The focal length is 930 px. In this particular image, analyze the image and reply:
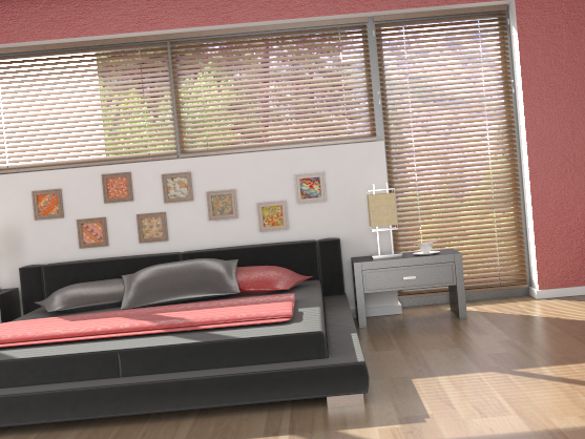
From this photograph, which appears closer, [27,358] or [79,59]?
[27,358]

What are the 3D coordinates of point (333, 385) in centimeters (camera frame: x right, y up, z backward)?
(18, -71, -399)

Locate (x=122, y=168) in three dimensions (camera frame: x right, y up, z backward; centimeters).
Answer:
(-116, 35, -643)

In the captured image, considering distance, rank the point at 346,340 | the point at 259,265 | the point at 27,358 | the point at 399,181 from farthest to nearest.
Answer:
the point at 399,181, the point at 259,265, the point at 346,340, the point at 27,358

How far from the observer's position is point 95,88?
670cm

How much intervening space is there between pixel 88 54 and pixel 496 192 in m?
3.09

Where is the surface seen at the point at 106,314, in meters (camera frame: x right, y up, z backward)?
(-1.02, -0.52, -5.17)

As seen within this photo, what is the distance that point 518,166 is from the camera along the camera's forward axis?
6638 millimetres

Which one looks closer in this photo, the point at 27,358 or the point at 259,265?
the point at 27,358

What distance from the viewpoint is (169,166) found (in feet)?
21.1

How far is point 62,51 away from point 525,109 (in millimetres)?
3302

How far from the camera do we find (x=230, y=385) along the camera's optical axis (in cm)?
399

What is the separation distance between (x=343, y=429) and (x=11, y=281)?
356 centimetres

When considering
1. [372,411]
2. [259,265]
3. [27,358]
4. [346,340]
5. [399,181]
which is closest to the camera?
[372,411]

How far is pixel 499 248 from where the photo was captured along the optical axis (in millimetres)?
6686

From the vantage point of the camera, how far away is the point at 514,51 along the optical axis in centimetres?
658

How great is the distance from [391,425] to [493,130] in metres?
3.56

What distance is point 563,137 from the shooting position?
645 centimetres

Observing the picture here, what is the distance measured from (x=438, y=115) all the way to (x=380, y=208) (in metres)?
0.98

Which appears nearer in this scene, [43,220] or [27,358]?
[27,358]

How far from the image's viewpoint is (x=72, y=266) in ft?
20.6

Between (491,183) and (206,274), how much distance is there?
226 centimetres

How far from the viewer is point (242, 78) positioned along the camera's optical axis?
6.64m
